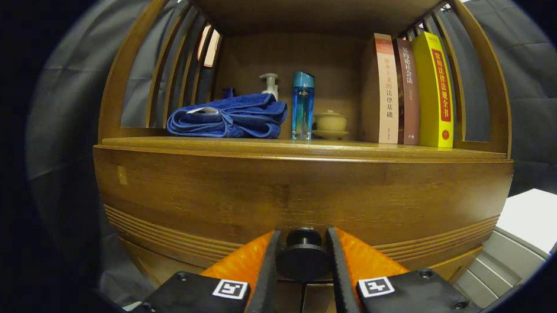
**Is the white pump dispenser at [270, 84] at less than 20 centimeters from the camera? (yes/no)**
No.

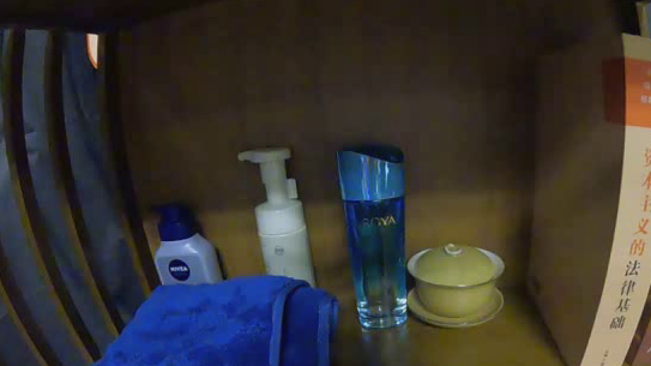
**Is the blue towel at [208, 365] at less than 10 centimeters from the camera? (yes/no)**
No.

